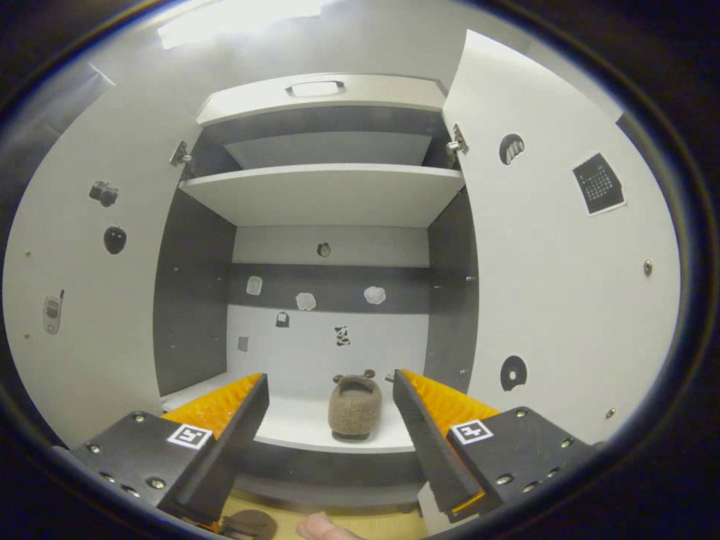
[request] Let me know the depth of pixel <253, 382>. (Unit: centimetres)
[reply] 12.0
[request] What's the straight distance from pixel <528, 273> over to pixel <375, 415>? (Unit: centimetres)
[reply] 27.0
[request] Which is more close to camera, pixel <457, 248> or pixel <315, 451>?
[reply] pixel <315, 451>
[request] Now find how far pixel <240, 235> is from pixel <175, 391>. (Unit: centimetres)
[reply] 46.3
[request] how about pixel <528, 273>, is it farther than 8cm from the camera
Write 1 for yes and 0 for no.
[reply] 1
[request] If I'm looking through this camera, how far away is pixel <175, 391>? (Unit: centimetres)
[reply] 30.2
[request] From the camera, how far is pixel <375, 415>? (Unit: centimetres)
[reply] 27.1
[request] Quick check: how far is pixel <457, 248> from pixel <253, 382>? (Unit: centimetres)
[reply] 37.4
